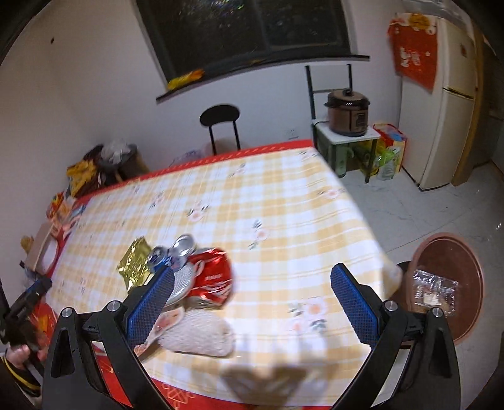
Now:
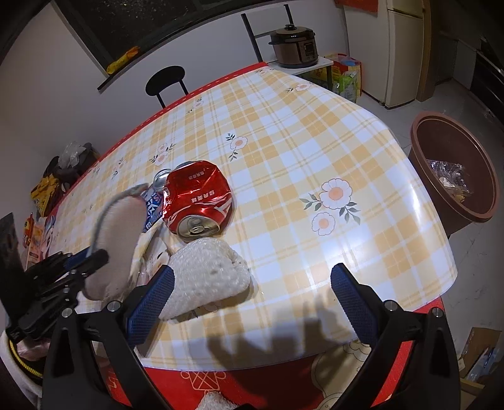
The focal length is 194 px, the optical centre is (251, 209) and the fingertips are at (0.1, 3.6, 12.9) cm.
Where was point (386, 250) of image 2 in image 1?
[331, 361]
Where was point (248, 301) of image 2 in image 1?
[227, 359]
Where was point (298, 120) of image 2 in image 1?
[315, 230]
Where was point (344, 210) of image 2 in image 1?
[315, 323]
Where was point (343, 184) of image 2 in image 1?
[323, 304]
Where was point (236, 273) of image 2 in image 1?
[224, 346]
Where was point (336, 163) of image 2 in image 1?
[326, 285]
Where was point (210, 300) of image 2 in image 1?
[204, 353]
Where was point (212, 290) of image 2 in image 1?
[207, 350]
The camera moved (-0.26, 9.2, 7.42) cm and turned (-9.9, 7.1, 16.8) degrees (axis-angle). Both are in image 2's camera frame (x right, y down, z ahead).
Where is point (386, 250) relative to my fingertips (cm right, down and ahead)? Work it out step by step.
Same point in image 1: (331, 361)
Lens distortion: too large to triangulate
Depth: about 15.8 cm
Right of the camera: about 13.6 cm
Down from the camera: about 4.1 cm
From the fingertips = (right, down, depth) - fingertips = (13.6, 4.1, 15.8) - (0.1, 3.6, 12.9) = (13.5, 0.5, 2.9) cm
Between the fingers? no
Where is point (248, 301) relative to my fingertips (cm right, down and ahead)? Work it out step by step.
Same point in image 1: (227, 359)
Lens distortion: too large to triangulate
Depth: about 19.3 cm
Right of the camera: about -0.3 cm
Down from the camera: about 9.9 cm
From the fingertips = (right, down, depth) - fingertips = (-0.3, 9.9, 19.3) - (0.1, 3.6, 12.9) = (-0.4, 6.3, 6.4) cm
Between the fingers? no
